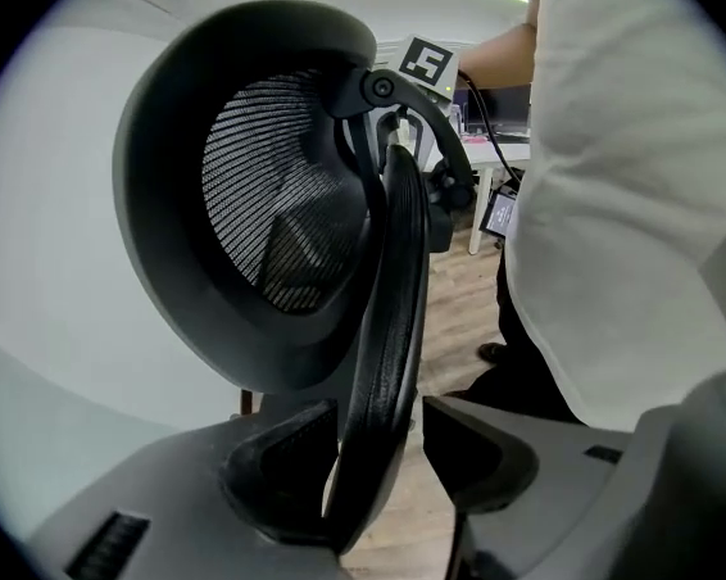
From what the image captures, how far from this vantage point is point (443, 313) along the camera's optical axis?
1325 mm

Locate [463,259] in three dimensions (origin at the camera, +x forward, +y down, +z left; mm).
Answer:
(1566, -275, -881)

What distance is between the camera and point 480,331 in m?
1.172

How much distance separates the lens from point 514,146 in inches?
42.75

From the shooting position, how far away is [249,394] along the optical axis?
125.5cm

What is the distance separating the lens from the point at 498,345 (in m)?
1.035

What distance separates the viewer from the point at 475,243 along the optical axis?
1.531 metres

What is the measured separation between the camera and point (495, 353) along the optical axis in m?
1.006

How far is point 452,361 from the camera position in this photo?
111.7cm

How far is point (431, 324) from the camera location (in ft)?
4.274
